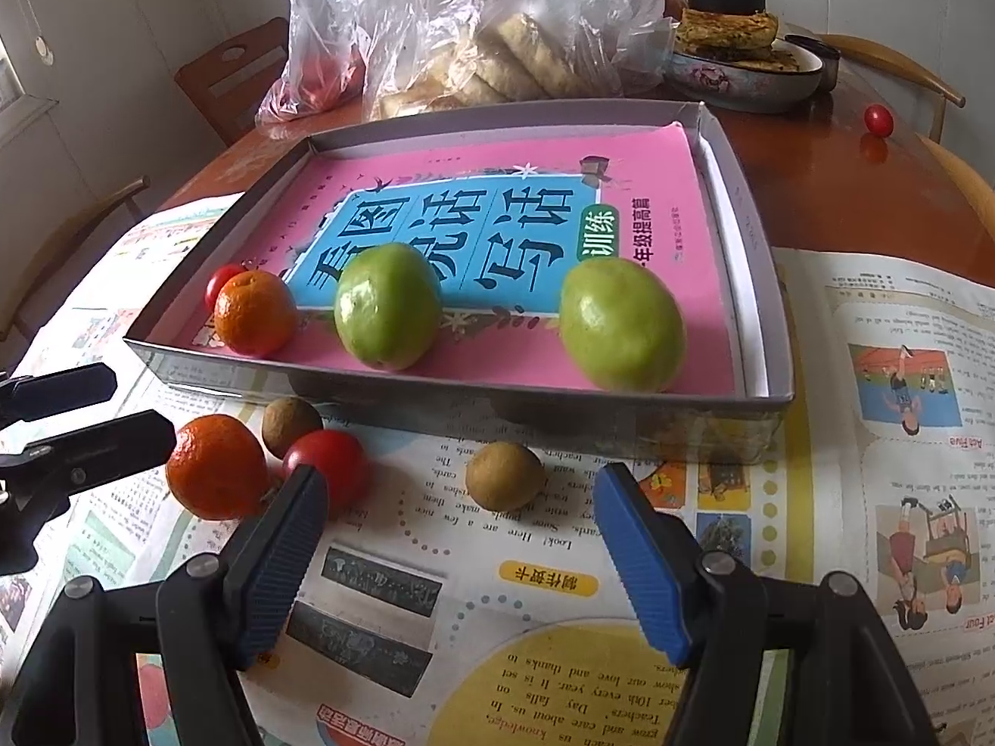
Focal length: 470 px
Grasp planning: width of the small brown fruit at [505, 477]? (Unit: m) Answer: 0.023 m.
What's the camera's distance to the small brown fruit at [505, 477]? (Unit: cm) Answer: 13.6 cm.
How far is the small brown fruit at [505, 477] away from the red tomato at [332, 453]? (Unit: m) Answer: 0.059 m.
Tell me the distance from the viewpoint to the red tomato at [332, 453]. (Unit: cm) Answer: 15.1 cm.
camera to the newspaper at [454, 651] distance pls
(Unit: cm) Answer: 12.0 cm.
